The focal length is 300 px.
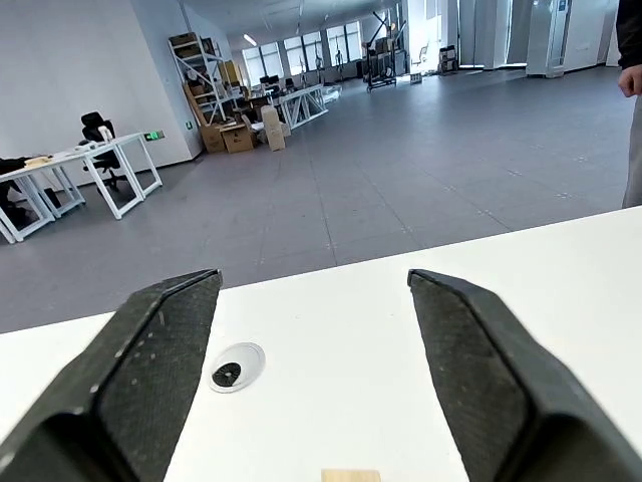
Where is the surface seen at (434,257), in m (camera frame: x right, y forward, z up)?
(0.138, 0.355, 0.004)

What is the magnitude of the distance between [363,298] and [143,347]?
0.280 meters

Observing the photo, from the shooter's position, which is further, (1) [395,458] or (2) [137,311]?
(1) [395,458]

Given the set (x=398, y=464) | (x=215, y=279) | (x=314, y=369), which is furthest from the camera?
(x=314, y=369)

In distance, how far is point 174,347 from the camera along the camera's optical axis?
0.071 metres

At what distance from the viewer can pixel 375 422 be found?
220 mm

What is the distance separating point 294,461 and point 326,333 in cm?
11.3

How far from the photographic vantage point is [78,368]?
5.5cm

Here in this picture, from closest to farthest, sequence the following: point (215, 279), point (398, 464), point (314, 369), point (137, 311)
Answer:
1. point (137, 311)
2. point (215, 279)
3. point (398, 464)
4. point (314, 369)

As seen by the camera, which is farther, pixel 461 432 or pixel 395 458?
pixel 395 458

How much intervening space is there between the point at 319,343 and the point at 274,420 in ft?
0.253

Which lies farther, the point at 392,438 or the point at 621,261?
the point at 621,261

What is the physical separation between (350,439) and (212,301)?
6.78 inches

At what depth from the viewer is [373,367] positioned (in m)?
0.258

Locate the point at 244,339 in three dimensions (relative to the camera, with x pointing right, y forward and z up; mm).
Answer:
(-76, 318, -82)

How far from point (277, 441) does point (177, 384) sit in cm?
18.7

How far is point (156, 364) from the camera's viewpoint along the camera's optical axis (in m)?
0.065

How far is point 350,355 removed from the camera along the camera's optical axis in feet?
0.891

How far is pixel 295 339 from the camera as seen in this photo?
30.2 cm

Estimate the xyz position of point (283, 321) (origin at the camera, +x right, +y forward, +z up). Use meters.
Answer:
(-0.036, 0.326, -0.065)

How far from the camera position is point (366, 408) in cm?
23.0

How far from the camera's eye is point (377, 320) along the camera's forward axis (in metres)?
0.297
